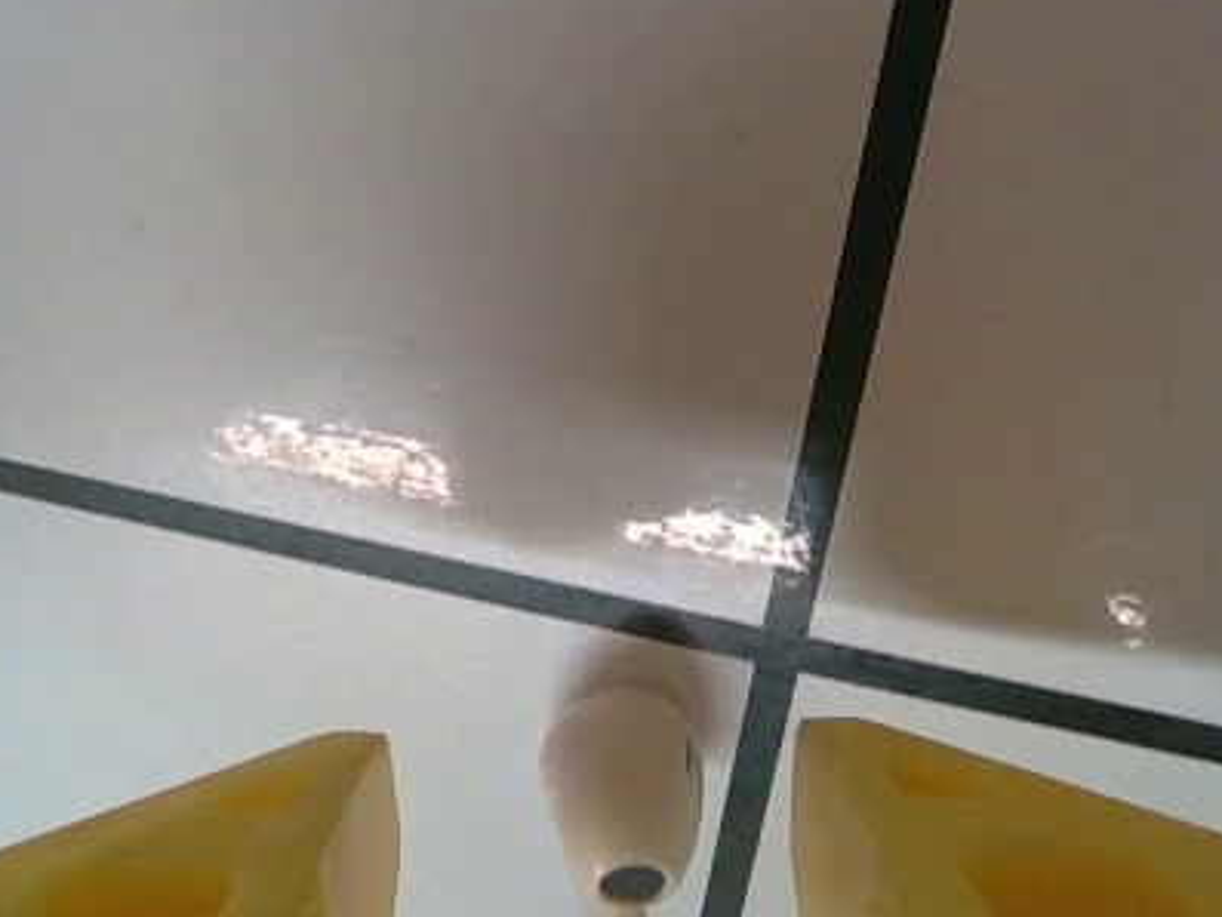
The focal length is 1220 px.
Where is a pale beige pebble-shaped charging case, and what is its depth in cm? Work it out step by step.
Pixel: (620, 758)
Edges: (598, 695), (661, 904)
Size in the image = √((661 − 598)² + (904 − 695)²) = 218 px
Real size ≈ 1.9 cm
Distance from the camera = focal length × real size / size in the image = 1220 × 1.9 / 218 = 10.6 cm
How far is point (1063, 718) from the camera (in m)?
0.106
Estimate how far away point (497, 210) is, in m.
0.100
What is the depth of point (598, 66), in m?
0.093
